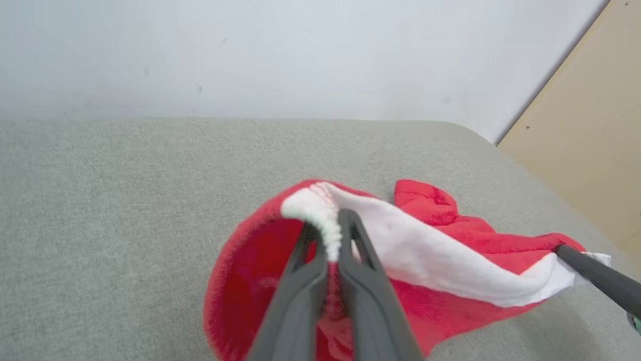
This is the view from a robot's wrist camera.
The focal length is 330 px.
Who's farther from the camera here, the point at (581, 299) or the point at (171, 175)? Reply in plain English.
My answer is the point at (581, 299).
Estimate the camera's range to the point at (327, 105). Reply in plain English.
It's about 0.812 meters away.
Could you estimate how far the point at (621, 21) is from the camera? Reply in plain English.
The point at (621, 21) sits about 0.950 meters away.
Work out how far the point at (234, 54) is from the camera's viewpoint. Reply in plain English.
It's 0.601 meters away.
Where along the depth axis is the point at (632, 49), counting from the camera? Reply in plain English.
Its depth is about 0.928 meters.
How far does the camera sit from the point at (173, 185)? Reply in plain English.
I'd say 0.272 meters.
How distant is the point at (173, 185) from the point at (234, 54)? Reply in plain English.
My estimate is 0.405 meters.
